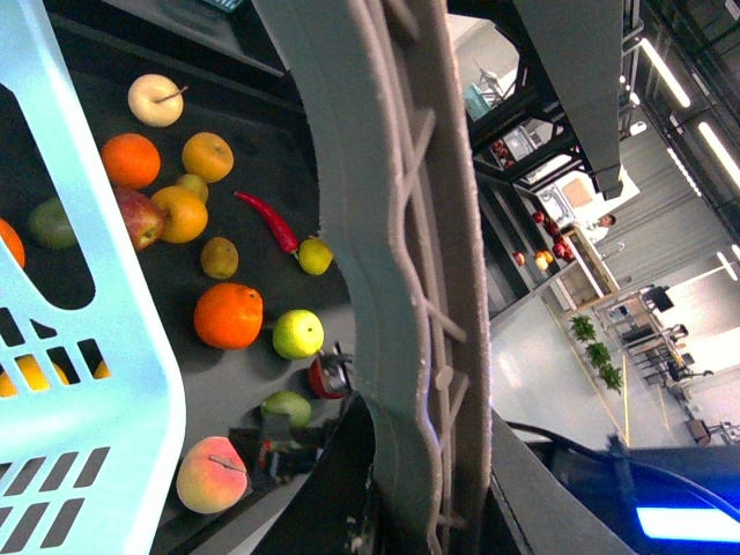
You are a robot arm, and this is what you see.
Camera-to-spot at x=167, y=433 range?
about 0.227 meters
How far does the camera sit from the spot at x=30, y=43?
about 0.187 meters
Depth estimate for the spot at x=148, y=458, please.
about 0.217 meters
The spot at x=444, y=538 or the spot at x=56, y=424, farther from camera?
the spot at x=56, y=424
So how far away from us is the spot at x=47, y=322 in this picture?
about 0.219 meters
